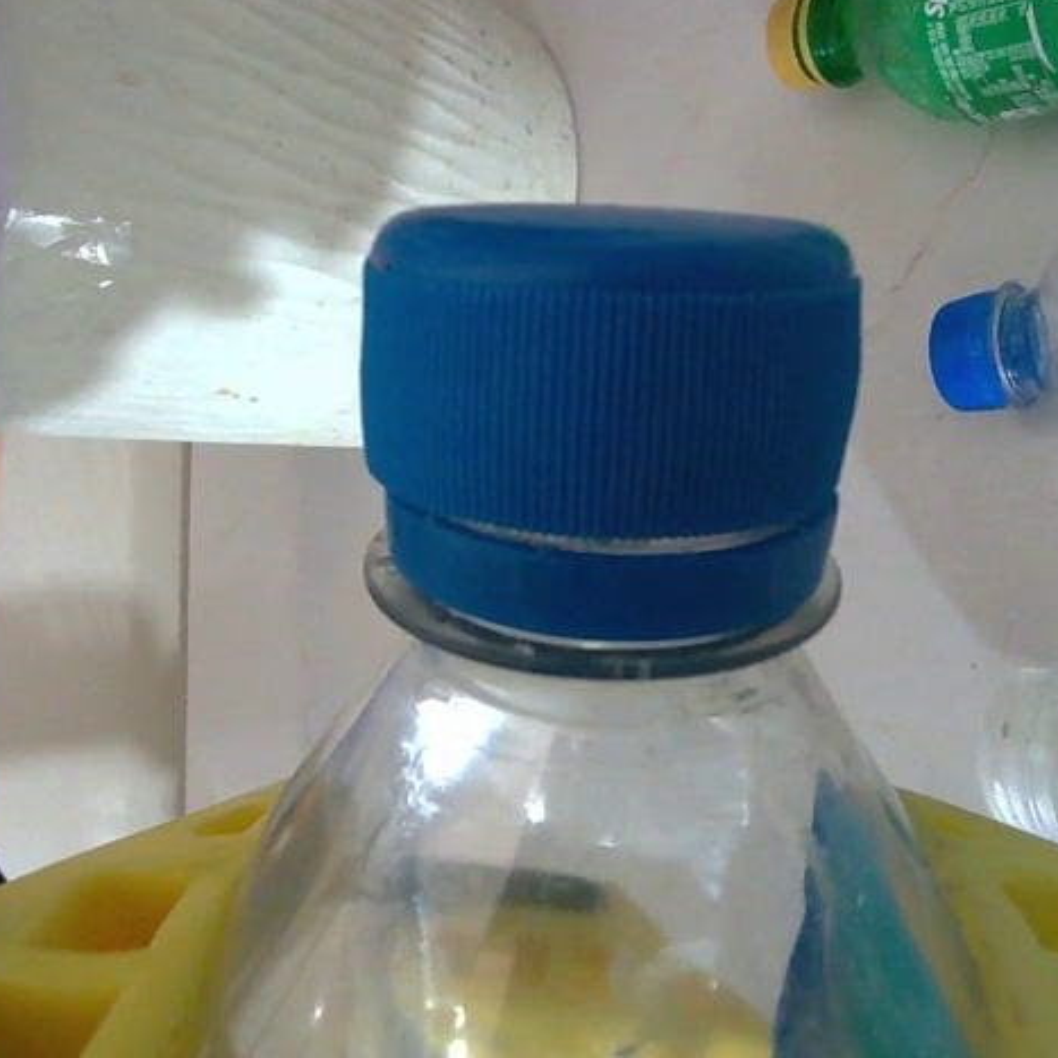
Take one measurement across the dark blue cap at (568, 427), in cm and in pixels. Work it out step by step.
True span ≈ 3.6 cm
Endpoints: (363, 427), (848, 427)
Span in pixels = 848 - 363 = 485 px
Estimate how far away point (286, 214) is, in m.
0.293
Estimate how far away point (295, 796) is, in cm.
7.8
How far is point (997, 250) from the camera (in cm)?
25.3
